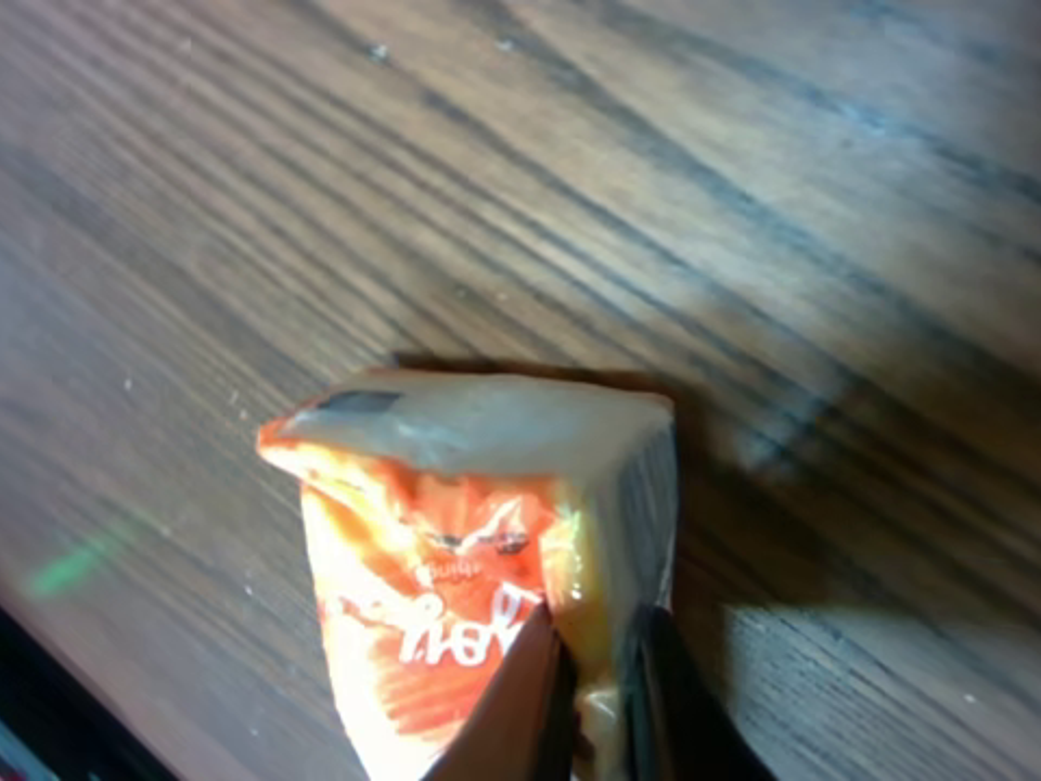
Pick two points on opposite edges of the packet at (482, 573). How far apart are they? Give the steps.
Real size ~ 5.0 cm
Opposite edges: (313, 573), (671, 573)
Apparent size = 671 - 313 = 358 px
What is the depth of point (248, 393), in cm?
13.9
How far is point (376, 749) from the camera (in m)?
0.103
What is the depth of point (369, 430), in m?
0.092
